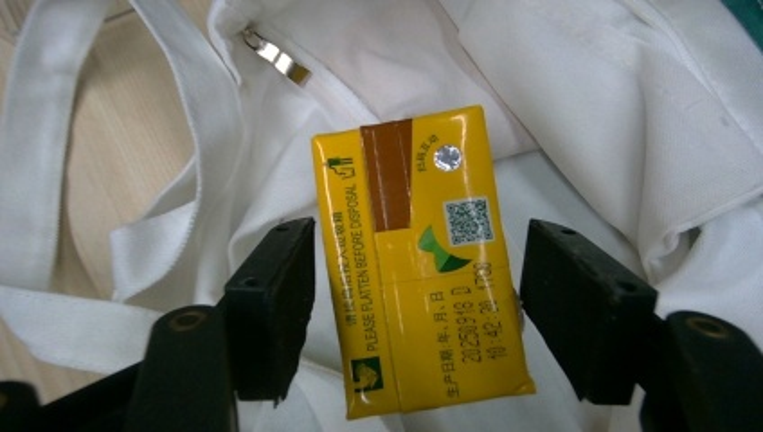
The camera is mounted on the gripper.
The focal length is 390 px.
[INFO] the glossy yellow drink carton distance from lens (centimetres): 8.3
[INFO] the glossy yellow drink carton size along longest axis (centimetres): 6.2
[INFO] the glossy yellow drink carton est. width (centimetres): 3.8
